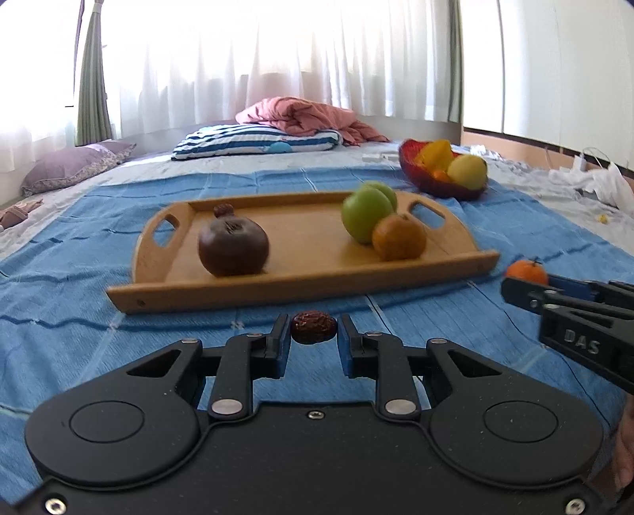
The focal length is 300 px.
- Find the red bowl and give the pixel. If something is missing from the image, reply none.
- (440, 186)
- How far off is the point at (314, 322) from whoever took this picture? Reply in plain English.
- Around 5.8 inches.
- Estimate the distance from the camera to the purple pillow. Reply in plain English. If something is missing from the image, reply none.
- Looks like 36.4 inches.
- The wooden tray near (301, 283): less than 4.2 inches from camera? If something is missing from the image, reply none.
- No
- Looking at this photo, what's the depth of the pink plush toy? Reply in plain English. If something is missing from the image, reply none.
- none
